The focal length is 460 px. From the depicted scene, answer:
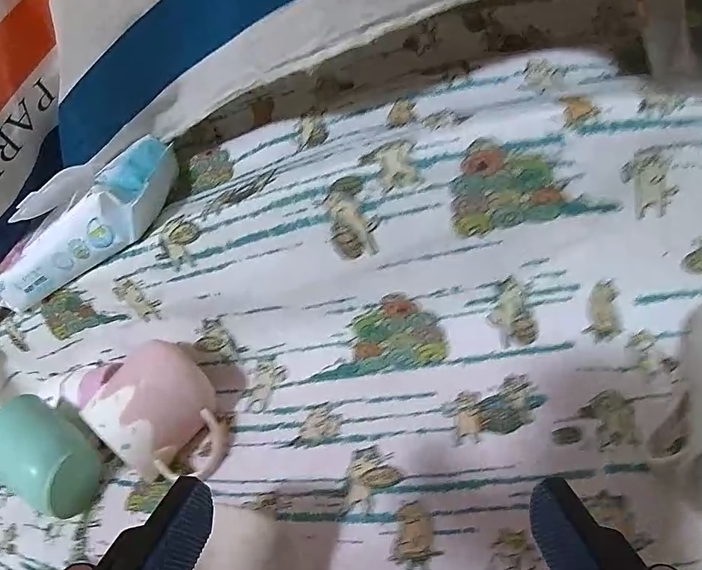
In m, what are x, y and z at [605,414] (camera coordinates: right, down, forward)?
(0.151, 0.073, 0.234)

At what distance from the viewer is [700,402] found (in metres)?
0.16

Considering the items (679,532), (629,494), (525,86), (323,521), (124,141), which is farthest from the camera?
(124,141)

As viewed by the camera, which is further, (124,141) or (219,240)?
(124,141)

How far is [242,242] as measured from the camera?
31.9 centimetres

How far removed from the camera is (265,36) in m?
0.28

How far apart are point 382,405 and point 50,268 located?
11.90 inches

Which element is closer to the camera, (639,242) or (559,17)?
(639,242)

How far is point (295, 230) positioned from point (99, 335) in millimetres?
243

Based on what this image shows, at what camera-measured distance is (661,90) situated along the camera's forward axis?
0.739 feet

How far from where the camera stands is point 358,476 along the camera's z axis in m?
0.27

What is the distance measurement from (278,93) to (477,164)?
23.2cm

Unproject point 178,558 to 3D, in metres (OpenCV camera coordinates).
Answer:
(-0.038, 0.056, 0.080)

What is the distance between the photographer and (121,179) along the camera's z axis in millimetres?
339

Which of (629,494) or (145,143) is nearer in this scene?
(629,494)

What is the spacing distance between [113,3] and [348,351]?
1.116 feet

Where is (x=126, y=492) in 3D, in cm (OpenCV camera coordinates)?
(-19.6, 17.0, 33.0)

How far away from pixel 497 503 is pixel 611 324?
0.16 metres

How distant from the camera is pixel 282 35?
10.75 inches

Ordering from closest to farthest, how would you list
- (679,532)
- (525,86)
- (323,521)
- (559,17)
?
(679,532) < (323,521) < (525,86) < (559,17)

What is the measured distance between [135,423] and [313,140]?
9.98 inches

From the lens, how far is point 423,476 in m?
0.25

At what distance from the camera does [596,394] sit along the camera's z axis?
0.25m
